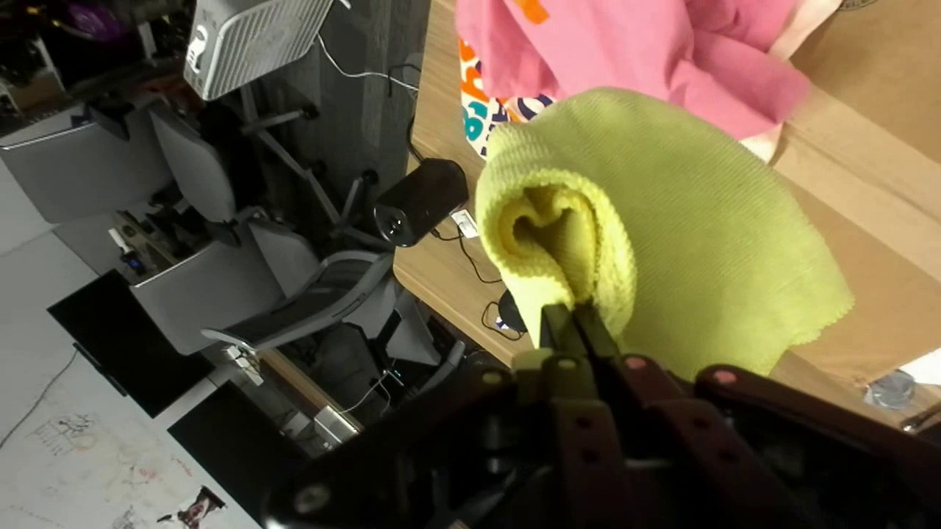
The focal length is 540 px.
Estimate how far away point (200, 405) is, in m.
2.92
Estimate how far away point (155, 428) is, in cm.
290.5
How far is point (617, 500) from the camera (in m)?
0.08
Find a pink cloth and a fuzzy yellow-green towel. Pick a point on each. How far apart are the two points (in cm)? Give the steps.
Pink cloth: at (678, 50), depth ≈ 31.5 cm
Fuzzy yellow-green towel: at (638, 219), depth ≈ 16.5 cm
Offset in the image plane ≈ 13.2 cm
Depth offset = 31.5 - 16.5 = 15.0 cm
Straight-line distance = √(offset in the image plane² + depth offset²) = √(13.2² + 15.0²) = 20.0 cm
